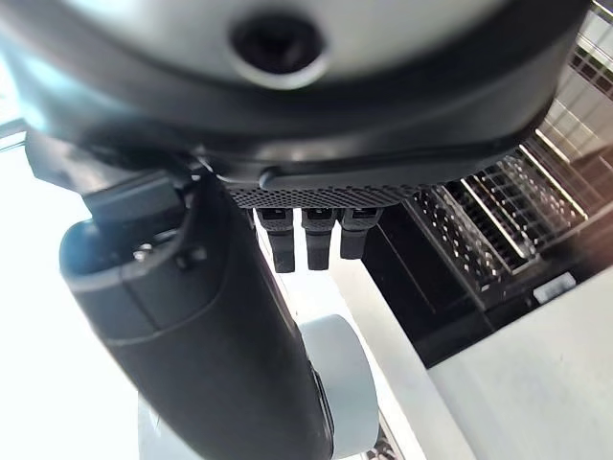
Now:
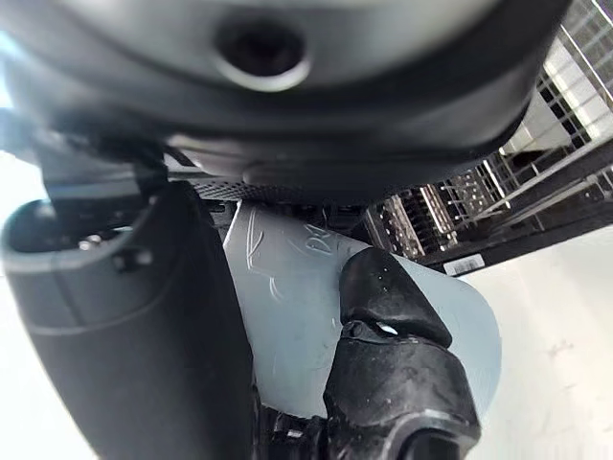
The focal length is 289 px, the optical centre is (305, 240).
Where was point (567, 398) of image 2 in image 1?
out of view
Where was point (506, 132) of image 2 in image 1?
on the gripper
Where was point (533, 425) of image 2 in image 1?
out of view
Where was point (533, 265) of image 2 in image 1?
out of view
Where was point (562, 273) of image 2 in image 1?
out of view
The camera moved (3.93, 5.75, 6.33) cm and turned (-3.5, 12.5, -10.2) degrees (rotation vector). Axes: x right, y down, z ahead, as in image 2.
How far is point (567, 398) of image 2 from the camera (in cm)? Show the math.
In image 1: out of view, so can't triangulate
Estimated depth: about 30.9 cm
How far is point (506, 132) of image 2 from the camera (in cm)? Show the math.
In image 1: it moves with the camera, so can't triangulate
Estimated depth: about 6.3 cm
